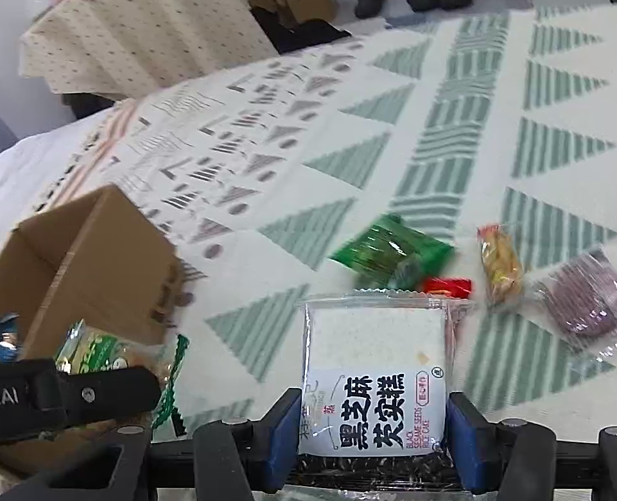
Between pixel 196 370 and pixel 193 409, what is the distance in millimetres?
29

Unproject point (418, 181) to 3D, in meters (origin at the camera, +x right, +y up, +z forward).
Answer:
(0.078, 0.050, 0.332)

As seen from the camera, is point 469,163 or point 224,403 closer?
point 224,403

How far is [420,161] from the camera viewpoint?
34.7cm

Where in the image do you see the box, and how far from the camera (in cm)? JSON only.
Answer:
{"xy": [93, 260], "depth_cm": 28.2}

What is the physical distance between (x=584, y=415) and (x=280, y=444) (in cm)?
15.2

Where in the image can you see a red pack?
(445,285)

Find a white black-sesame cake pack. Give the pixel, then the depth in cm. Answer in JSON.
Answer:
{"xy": [376, 375], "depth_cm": 11.8}

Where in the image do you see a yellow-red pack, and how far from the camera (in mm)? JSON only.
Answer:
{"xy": [498, 262], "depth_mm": 234}

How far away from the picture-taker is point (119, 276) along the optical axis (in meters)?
0.299

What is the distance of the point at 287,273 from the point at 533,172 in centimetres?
17.8

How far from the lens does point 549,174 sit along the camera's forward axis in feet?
0.911

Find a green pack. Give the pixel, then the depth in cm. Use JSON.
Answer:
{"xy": [395, 250], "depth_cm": 25.8}

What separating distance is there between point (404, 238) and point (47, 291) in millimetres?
329

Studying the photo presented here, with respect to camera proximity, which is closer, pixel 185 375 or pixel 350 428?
pixel 350 428

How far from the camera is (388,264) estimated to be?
0.260 meters

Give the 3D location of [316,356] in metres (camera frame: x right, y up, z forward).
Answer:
(0.002, -0.028, 0.123)

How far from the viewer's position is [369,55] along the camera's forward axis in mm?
515

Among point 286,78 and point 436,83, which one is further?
point 286,78

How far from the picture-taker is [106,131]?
77.7 cm

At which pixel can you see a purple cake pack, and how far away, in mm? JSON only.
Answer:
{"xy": [587, 302], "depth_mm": 195}

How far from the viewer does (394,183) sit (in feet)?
1.128

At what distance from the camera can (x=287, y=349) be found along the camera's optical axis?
27.9 centimetres
